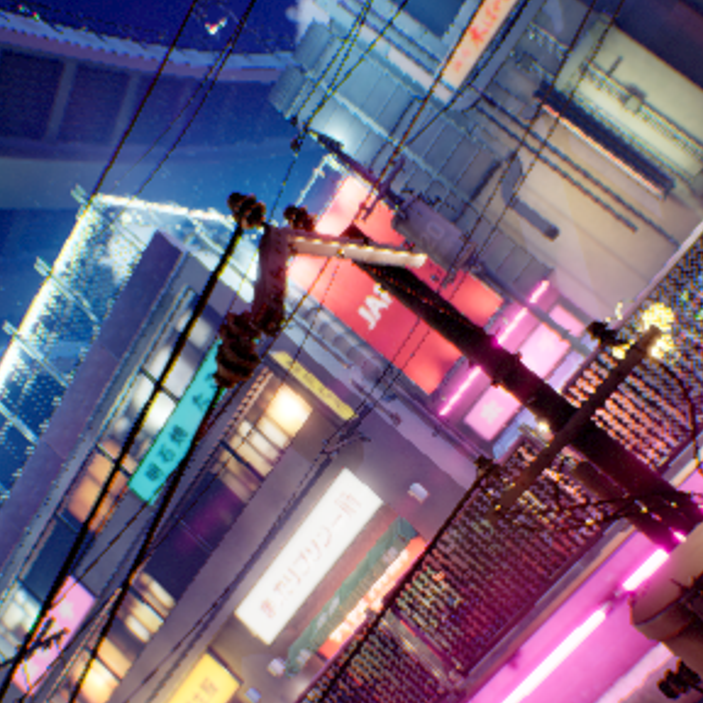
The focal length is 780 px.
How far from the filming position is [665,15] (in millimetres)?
19765

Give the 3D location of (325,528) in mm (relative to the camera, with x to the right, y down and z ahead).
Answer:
(-623, 4577, 19376)

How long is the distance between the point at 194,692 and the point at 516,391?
19770 millimetres

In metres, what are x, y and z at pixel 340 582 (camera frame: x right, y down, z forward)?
(-0.26, 6.03, 19.51)

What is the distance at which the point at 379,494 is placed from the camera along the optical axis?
18643 millimetres

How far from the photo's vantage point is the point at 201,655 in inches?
840

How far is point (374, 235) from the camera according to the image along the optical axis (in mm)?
19957

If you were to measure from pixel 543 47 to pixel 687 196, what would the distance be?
15.3ft

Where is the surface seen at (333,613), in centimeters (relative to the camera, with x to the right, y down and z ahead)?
(-43, 652, 1852)

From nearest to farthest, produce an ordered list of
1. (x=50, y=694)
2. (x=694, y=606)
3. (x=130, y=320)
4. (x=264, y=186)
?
(x=694, y=606) → (x=130, y=320) → (x=50, y=694) → (x=264, y=186)

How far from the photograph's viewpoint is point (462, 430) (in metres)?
20.2

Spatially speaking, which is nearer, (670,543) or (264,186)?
(670,543)

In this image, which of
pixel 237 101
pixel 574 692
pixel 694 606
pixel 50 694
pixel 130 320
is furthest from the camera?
pixel 237 101

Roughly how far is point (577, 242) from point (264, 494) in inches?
385

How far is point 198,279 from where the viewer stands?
2014 centimetres

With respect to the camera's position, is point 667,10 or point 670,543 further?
point 667,10

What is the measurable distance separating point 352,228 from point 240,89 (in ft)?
124

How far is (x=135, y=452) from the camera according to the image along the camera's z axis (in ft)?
72.4

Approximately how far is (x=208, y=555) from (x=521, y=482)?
18.1 metres

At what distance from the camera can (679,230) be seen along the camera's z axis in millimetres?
17492

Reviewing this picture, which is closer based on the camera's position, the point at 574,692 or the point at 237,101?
the point at 574,692

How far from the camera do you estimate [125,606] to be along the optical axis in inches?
891

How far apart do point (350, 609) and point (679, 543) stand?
1521 centimetres
